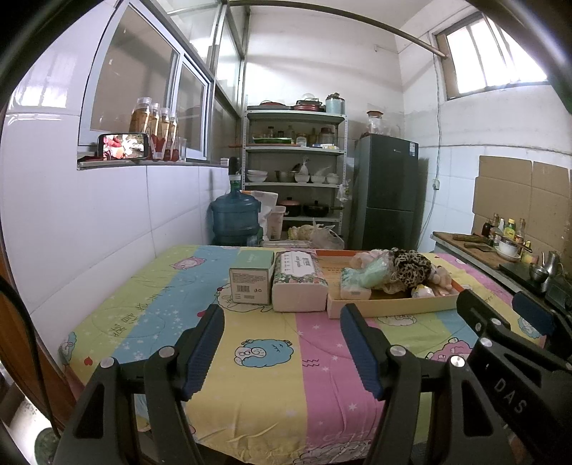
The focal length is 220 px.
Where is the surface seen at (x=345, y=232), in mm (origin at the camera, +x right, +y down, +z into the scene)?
(691, -197, 2389)

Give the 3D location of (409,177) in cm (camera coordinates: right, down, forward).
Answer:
(124.2, -71.7, 183.8)

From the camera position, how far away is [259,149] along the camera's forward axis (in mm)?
1937

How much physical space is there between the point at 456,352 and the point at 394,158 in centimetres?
201.9

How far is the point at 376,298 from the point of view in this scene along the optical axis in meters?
0.376

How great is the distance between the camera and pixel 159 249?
0.600 meters

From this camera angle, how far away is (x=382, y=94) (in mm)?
2016

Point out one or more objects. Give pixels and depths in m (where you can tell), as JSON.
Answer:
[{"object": "green box", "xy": [250, 277], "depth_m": 0.346}, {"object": "blue water jug", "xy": [234, 220]}, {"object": "pale green soft pack", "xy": [368, 277], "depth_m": 0.347}, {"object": "leopard-print cloth", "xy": [411, 268], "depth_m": 0.348}, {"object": "shallow orange tray", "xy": [393, 307], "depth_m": 0.318}, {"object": "dark fridge", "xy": [388, 200], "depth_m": 1.932}]

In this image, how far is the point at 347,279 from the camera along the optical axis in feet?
1.262

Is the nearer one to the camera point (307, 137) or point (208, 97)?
point (208, 97)

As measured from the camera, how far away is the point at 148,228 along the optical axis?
1.752 feet

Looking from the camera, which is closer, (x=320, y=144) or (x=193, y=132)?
(x=193, y=132)

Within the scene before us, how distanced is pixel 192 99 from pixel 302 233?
3.598ft

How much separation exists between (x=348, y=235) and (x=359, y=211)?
14.56 inches

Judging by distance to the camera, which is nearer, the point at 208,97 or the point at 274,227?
the point at 208,97

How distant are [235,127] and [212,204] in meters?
1.512

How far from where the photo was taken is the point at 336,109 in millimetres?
1806

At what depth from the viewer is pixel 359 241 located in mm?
2133
